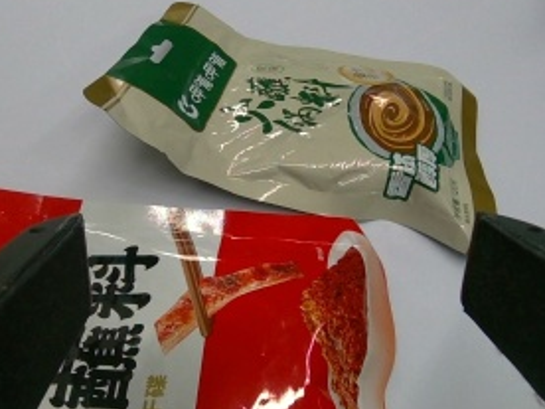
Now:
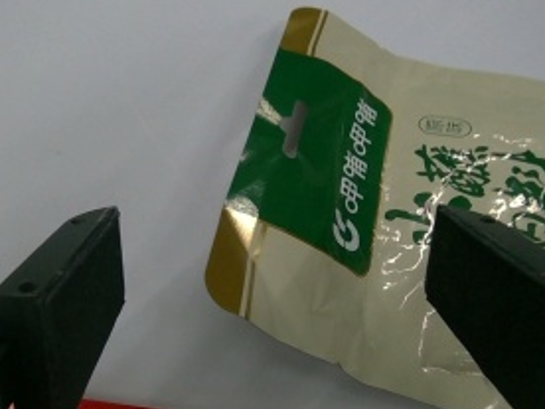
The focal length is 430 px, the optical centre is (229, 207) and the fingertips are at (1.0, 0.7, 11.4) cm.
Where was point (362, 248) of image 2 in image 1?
[200, 119]
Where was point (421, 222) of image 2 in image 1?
[240, 111]
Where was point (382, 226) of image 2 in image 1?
[216, 113]
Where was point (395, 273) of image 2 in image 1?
[220, 134]
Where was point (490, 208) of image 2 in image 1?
[286, 105]
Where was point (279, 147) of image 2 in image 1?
[148, 57]
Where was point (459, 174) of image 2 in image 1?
[270, 90]
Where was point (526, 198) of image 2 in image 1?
[309, 100]
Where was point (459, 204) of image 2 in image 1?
[267, 104]
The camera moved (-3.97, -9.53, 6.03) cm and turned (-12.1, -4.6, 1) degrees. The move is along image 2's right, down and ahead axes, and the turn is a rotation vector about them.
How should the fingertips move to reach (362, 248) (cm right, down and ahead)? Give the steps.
In image 1: (200, 119)
Lens distortion: small
Without the rotation = (200, 119) rotated by (12.1, 4.6, -1) degrees = (231, 19)
Parallax in y = 19 - 248 = -229 px
Pixels from centre = 19 - 207 = -188 px
Depth = (focal length × move down - pixels from centre × move ahead) / parallax = (430 × (-9.53) - (-188) × 6.03) / (-229) = (-4097.9 - (-1133.64)) / (-229) = -2964.26 / (-229) = 12.9 cm
Right of the camera = (x - centre x) × depth / focal length = (362 - 229) × 12.9 / 430 = 4.0 cm
Down from the camera = (y - centre y) × depth / focal length = (248 - 207) × 12.9 / 430 = 1.2 cm
From the fingertips = (right, down, depth) - fingertips = (4.0, 1.2, 12.9) - (1.0, 0.7, 11.4) = (3.0, 0.5, 1.5) cm
Would closing now pinch that exact spot? maybe
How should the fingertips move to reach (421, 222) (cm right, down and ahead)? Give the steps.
In image 1: (240, 111)
Lens distortion: small
Without the rotation = (240, 111) rotated by (12.1, 4.6, -1) degrees = (274, 8)
Parallax in y = 8 - 222 = -214 px
Pixels from centre = 8 - 207 = -199 px
Depth = (focal length × move down - pixels from centre × move ahead) / parallax = (430 × (-9.53) - (-199) × 6.03) / (-214) = (-4097.9 - (-1199.97)) / (-214) = -2897.93 / (-214) = 13.5 cm
Right of the camera = (x - centre x) × depth / focal length = (421 - 229) × 13.5 / 430 = 6.0 cm
Down from the camera = (y - centre y) × depth / focal length = (222 - 207) × 13.5 / 430 = 0.5 cm
From the fingertips = (right, down, depth) - fingertips = (6.0, 0.5, 13.5) - (1.0, 0.7, 11.4) = (5.0, -0.2, 2.1) cm
Would closing now pinch that exact spot? no
